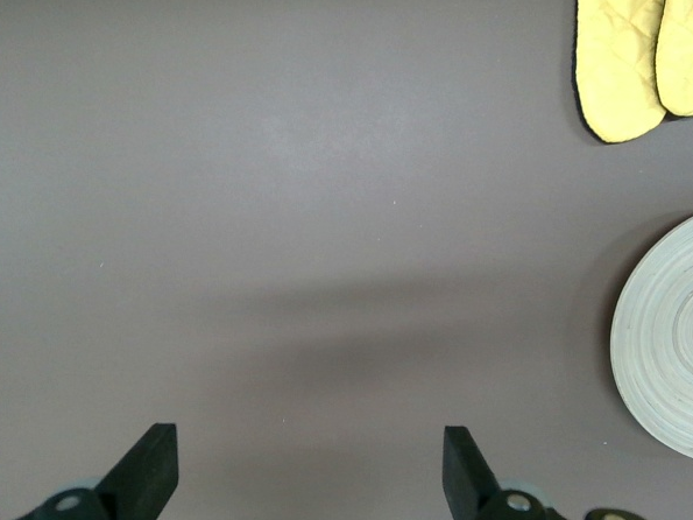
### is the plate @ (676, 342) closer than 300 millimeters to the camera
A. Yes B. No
B. No

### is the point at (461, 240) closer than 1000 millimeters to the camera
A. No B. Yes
B. Yes

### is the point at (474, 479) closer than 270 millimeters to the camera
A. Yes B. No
A. Yes

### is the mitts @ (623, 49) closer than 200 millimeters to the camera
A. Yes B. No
B. No

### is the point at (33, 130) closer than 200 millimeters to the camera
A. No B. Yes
A. No

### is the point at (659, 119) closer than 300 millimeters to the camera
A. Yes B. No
B. No

